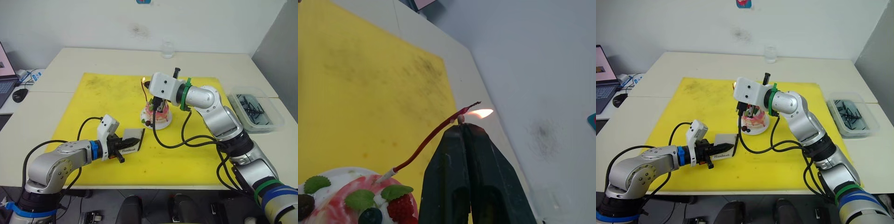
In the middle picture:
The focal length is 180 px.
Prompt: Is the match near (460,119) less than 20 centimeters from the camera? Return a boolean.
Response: true

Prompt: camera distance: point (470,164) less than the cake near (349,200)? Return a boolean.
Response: true

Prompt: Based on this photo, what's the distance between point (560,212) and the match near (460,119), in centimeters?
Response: 54.9 centimeters

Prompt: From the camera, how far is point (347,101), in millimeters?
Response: 241 millimeters

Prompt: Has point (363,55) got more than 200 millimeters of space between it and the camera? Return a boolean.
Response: true

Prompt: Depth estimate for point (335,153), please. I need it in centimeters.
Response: 19.7 centimeters

